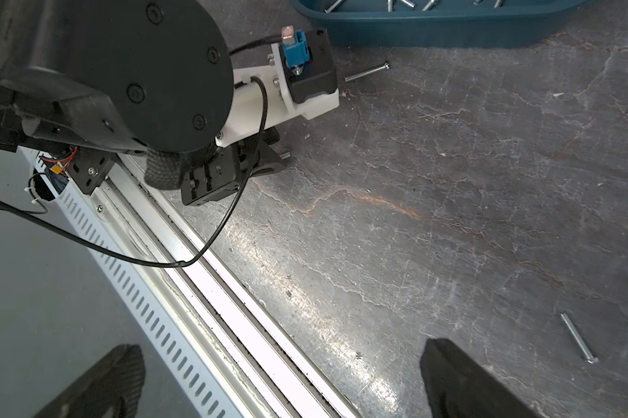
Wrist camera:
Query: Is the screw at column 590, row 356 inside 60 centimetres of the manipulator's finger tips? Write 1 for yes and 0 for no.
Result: 1
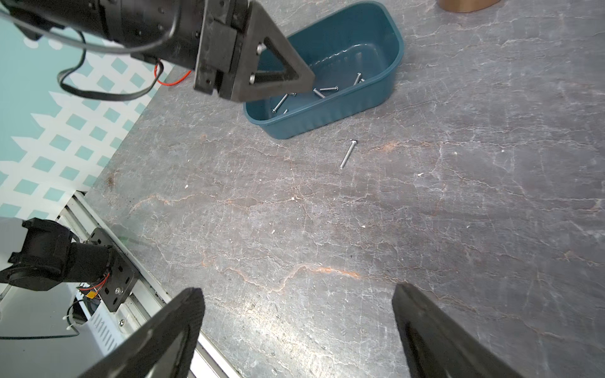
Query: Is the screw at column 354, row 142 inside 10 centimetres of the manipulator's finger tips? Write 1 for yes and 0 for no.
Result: 0
